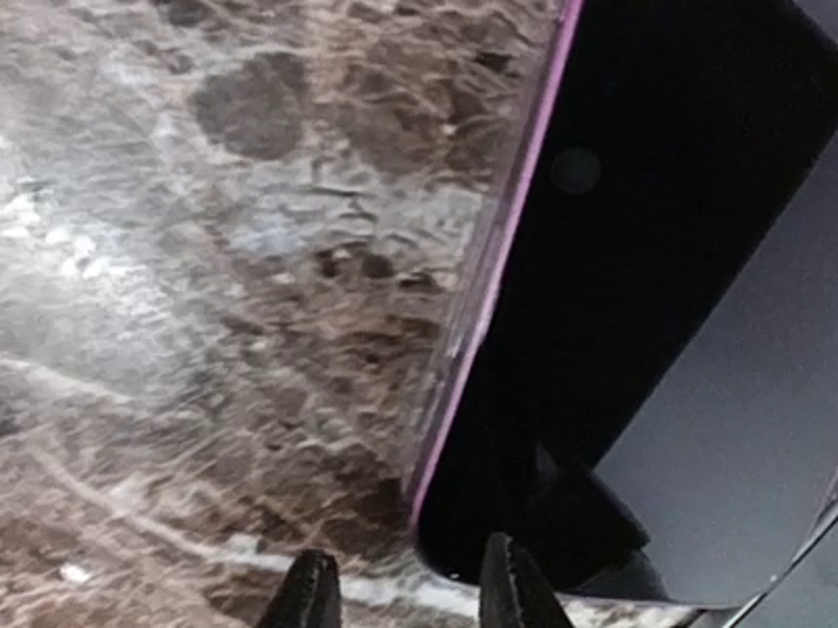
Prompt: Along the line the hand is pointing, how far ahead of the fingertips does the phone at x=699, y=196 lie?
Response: 0.022 meters

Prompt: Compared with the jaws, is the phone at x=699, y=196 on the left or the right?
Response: right

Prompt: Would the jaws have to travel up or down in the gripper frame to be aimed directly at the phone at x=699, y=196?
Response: up

